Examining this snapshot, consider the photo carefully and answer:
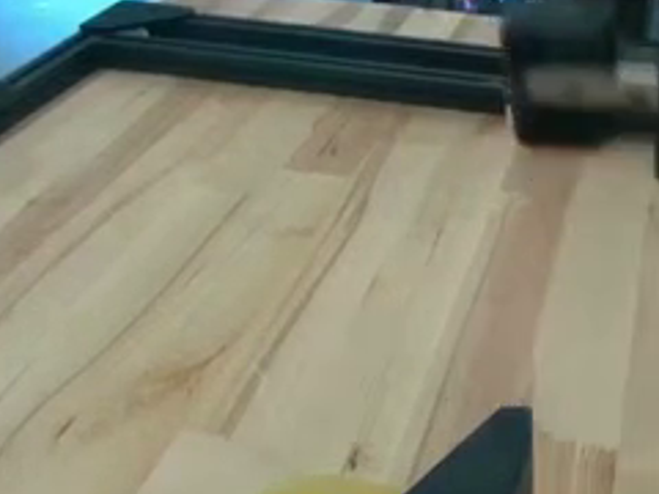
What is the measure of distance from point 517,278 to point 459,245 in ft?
0.137

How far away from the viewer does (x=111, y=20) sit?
72.1 cm

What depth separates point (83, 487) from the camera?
0.360 metres

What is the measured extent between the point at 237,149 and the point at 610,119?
0.330m

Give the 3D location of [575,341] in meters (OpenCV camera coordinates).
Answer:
(0.114, 0.044, 0.402)

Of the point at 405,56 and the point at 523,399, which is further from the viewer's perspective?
the point at 405,56

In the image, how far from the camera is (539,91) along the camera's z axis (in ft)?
0.921

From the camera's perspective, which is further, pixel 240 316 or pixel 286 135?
pixel 286 135

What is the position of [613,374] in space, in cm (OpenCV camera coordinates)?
(12.6, 5.7, 38.1)

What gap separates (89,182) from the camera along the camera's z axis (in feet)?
1.826

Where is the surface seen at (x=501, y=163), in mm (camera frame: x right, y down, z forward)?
(107, -52, 549)

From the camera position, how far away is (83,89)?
0.664 meters

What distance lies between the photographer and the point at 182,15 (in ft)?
2.389

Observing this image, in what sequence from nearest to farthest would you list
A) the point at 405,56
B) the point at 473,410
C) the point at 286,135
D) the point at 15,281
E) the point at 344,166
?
the point at 473,410 < the point at 15,281 < the point at 344,166 < the point at 286,135 < the point at 405,56

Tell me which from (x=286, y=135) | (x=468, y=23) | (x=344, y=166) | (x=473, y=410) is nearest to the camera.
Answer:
(x=473, y=410)

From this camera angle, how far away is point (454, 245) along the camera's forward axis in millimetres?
476

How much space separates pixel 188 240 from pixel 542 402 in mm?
218

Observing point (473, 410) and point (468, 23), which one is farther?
point (468, 23)

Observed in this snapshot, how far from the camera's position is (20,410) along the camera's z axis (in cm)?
39.9

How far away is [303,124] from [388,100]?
0.215ft

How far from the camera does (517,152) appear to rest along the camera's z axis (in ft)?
1.832

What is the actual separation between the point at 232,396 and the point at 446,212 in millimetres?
173
